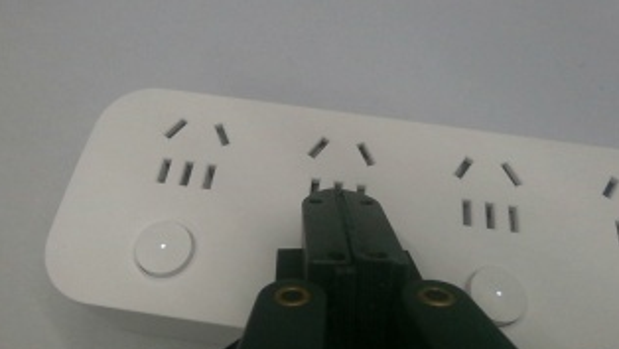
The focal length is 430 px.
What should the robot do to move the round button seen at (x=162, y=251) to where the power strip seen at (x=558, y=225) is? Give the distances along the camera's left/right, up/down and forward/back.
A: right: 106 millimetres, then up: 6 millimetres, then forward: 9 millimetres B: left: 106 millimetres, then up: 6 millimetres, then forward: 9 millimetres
A
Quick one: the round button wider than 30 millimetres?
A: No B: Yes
A
